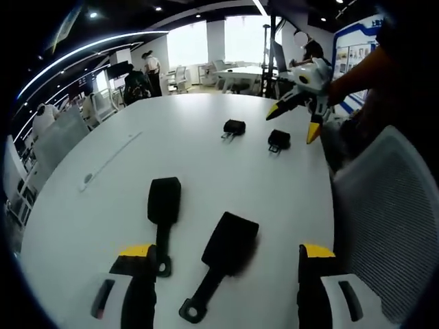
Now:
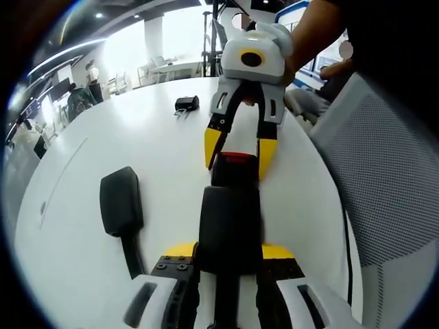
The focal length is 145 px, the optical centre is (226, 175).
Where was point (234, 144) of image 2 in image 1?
[263, 177]
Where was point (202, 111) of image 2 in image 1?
[247, 137]
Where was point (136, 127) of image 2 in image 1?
[188, 138]
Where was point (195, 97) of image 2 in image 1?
[243, 123]
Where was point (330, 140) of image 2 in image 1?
[348, 191]
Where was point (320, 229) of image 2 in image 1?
hidden
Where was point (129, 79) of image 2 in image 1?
[189, 74]
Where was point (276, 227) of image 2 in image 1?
[268, 252]
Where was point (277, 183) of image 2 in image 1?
[284, 219]
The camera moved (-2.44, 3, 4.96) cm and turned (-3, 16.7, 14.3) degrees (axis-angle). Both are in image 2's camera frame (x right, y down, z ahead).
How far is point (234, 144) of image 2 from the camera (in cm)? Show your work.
In image 1: (263, 177)
Lens distortion: small
Without the rotation = (263, 177) rotated by (3, -16.7, -14.3) degrees = (219, 166)
Shift in y = 166 - 144 = 22 px
Pixels from centre = 166 - 175 = -9 px
Depth = (focal length * move down - pixels from centre * move ahead) / shift = (145 * 3 - (-9) * 4.96) / 22 = (435 - (-44.64)) / 22 = 479.64 / 22 = 21.8 cm
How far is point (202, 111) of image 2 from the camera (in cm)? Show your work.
In image 1: (247, 137)
Lens distortion: too large to triangulate
Estimated depth ≈ 29.5 cm
